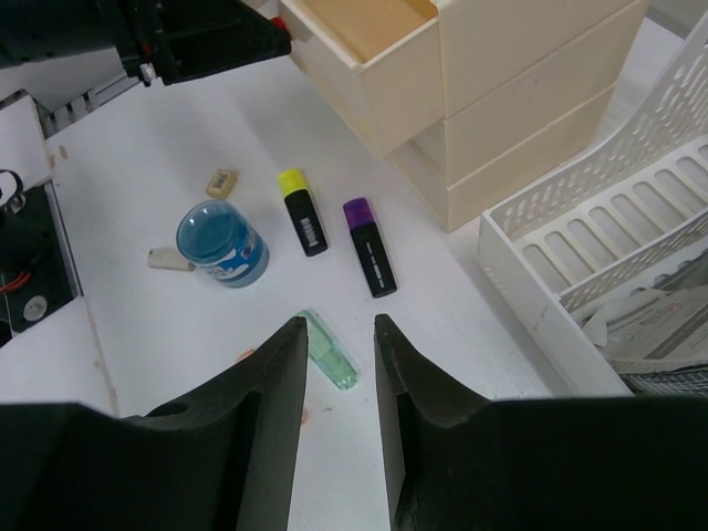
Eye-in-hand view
Question: Because of the blue-lidded jar, which side of the frame is the safe lane, right or left?
Answer: right

Question: Would a gripper starting at the right edge of the image have more or less risk of hitting the blue-lidded jar than one at the left edge?
Answer: less

